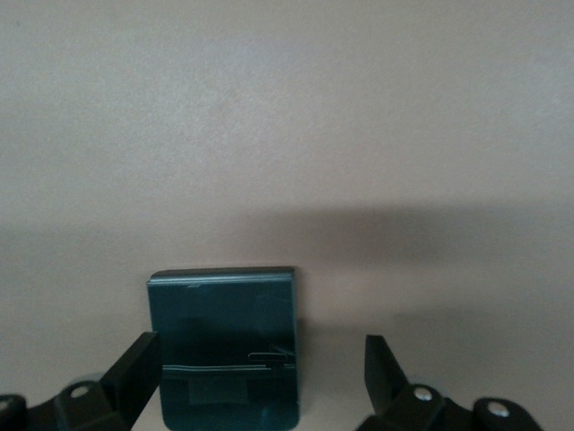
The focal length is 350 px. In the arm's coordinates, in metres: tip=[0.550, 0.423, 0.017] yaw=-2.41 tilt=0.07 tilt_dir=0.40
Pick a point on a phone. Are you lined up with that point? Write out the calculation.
Phone: at (229, 341)
Where the gripper would land: (266, 342)
Gap right in the image ≈ -0.018 m
Gap up in the image ≈ 0.000 m
Image right, in the arm's axes = (cos(yaw), sin(yaw)) = (cos(-2.41), sin(-2.41)) = (-0.744, -0.668)
Image up, in the arm's axes = (-sin(yaw), cos(yaw)) = (0.668, -0.744)
Move = gap right · image right + gap up · image up = -0.018 · (-0.744, -0.668) + 0.000 · (0.668, -0.744) = (0.013, 0.012) m
Goal = tip + move = (0.550, 0.423) + (0.013, 0.012) = (0.563, 0.435) m
Length of the move = √(0.013² + 0.012²) = 0.018 m
Lined up (within 0.02 m)? 0.018 < 0.02, so yes
